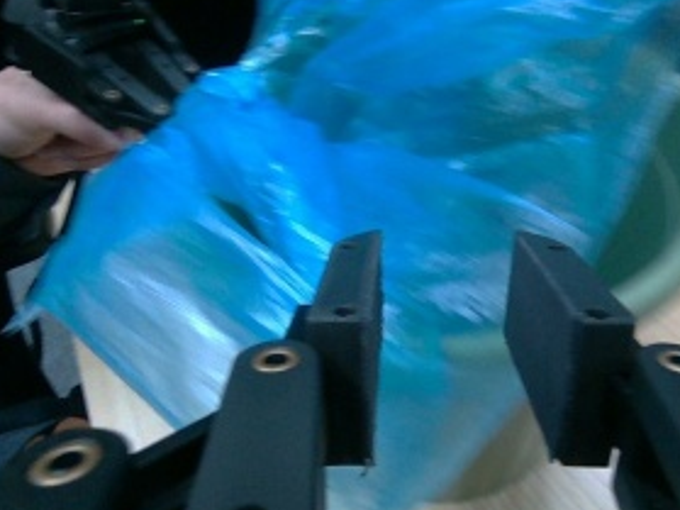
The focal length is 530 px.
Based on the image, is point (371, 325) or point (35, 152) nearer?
point (371, 325)

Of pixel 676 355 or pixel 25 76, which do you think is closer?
pixel 676 355

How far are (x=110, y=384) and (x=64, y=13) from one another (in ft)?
0.801

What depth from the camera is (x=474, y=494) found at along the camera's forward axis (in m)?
0.290

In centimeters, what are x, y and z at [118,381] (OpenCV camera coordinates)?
(-15.6, 9.0, 39.2)

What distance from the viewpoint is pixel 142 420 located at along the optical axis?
0.367 metres

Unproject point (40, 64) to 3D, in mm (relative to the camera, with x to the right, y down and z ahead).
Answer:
(-143, -92, 269)

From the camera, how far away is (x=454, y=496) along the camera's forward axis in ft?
0.960

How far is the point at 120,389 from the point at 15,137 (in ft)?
0.585

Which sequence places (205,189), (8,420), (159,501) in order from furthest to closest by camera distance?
(8,420), (205,189), (159,501)

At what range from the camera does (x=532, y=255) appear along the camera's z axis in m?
0.093

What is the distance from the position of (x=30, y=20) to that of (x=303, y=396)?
0.279 metres

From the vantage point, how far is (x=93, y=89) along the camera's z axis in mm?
263

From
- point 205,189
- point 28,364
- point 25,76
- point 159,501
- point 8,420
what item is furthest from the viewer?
point 28,364

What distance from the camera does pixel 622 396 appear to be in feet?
0.229

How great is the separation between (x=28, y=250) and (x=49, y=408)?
0.154 m

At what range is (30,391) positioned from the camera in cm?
55.4

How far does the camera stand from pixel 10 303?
0.495 meters

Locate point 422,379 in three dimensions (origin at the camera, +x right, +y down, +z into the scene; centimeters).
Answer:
(2.5, 3.7, 15.6)

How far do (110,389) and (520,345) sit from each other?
0.359 m

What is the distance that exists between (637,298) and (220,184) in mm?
143

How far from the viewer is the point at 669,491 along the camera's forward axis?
6.3 cm

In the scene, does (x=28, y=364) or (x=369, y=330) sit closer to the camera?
(x=369, y=330)
